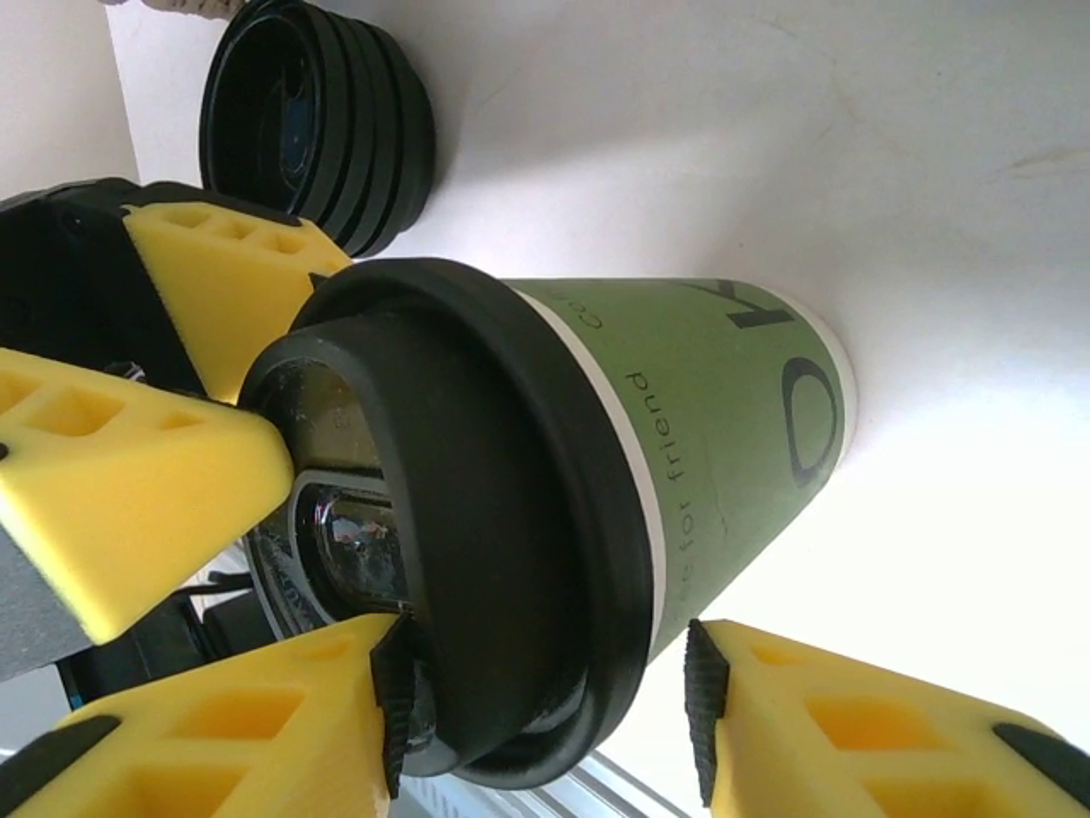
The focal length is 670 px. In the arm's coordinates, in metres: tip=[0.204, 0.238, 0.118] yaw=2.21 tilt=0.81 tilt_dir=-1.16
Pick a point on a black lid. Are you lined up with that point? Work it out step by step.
Black lid: at (494, 512)
Where the gripper would land, going straight down: (551, 648)
Gap right in the picture ≈ -0.001 m
Gap up in the picture ≈ 0.023 m
Picture right, in the arm's axes = (cos(yaw), sin(yaw)) = (cos(2.21), sin(2.21)) = (-0.597, 0.803)
Picture up, in the arm's axes = (-sin(yaw), cos(yaw)) = (-0.803, -0.597)
Move = gap right × picture right + gap up × picture up = -0.001 × (-0.597, 0.803) + 0.023 × (-0.803, -0.597) = (-0.018, -0.015) m
Target = tip + move = (0.204, 0.238) + (-0.018, -0.015) = (0.186, 0.223) m
Length of the move = √((-0.018)² + (-0.015)²) = 0.023 m
Lined up (within 0.02 m)? 0.023 ≥ 0.02, so no
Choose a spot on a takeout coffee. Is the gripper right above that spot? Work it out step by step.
Takeout coffee: at (716, 426)
Where the gripper would land, going straight down: (551, 648)
Gap right in the picture ≈ 0.003 m
Gap up in the picture ≈ 0.025 m
Picture right, in the arm's axes = (cos(yaw), sin(yaw)) = (cos(2.21), sin(2.21)) = (-0.597, 0.803)
Picture up, in the arm's axes = (-sin(yaw), cos(yaw)) = (-0.803, -0.597)
Move = gap right × picture right + gap up × picture up = 0.003 × (-0.597, 0.803) + 0.025 × (-0.803, -0.597) = (-0.022, -0.013) m
Target = tip + move = (0.204, 0.238) + (-0.022, -0.013) = (0.182, 0.225) m
Length of the move = √((-0.022)² + (-0.013)²) = 0.026 m
Lined up (within 0.02 m)? 0.026 ≥ 0.02, so no
